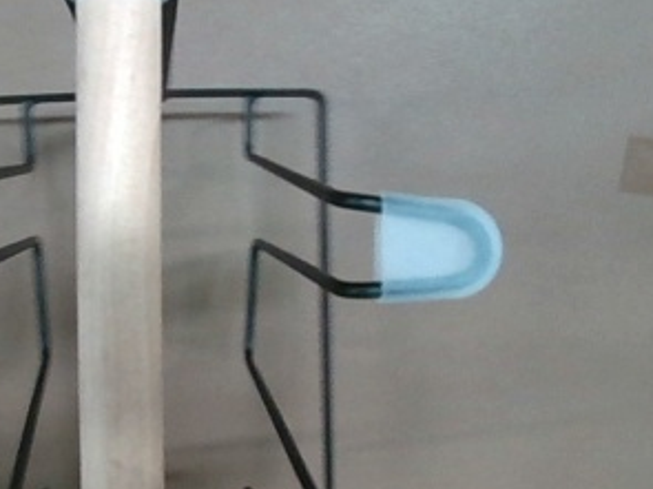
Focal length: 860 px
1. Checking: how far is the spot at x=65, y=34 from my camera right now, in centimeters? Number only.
32.4
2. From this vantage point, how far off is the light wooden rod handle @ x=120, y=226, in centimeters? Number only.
13.6
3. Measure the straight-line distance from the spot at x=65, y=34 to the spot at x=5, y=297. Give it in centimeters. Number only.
10.8
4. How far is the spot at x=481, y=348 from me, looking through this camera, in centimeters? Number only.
37.4
